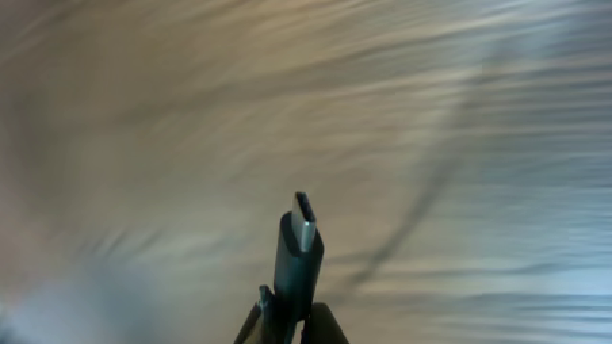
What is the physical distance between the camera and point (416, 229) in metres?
0.190

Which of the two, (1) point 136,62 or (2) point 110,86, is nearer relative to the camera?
(1) point 136,62

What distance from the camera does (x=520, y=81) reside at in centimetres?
14.2

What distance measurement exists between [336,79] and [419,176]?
0.170 feet

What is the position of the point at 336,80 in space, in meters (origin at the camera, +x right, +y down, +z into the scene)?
(0.013, -0.038, 0.180)

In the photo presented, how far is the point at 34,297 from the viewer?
1.854 ft

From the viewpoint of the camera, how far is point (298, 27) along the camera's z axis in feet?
0.590

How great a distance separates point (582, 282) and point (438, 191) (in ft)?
0.196

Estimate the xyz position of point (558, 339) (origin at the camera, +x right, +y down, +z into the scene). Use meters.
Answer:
(0.100, 0.066, 0.174)

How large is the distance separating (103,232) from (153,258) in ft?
0.205

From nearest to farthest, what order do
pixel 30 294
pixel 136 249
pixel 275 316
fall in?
pixel 275 316 → pixel 136 249 → pixel 30 294

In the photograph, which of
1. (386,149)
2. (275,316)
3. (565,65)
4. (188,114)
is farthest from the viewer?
(188,114)

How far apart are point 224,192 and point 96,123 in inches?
4.58

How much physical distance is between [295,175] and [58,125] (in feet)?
0.724

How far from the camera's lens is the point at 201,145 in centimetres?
24.6

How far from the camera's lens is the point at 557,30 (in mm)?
130

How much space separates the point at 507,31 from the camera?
0.138 metres

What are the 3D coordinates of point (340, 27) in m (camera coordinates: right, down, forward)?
(0.013, -0.056, 0.169)

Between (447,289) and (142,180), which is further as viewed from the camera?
(142,180)

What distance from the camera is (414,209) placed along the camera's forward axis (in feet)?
0.609

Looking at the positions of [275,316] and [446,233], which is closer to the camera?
[275,316]

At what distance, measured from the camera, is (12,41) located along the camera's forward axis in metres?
0.318

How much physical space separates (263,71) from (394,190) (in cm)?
7.9
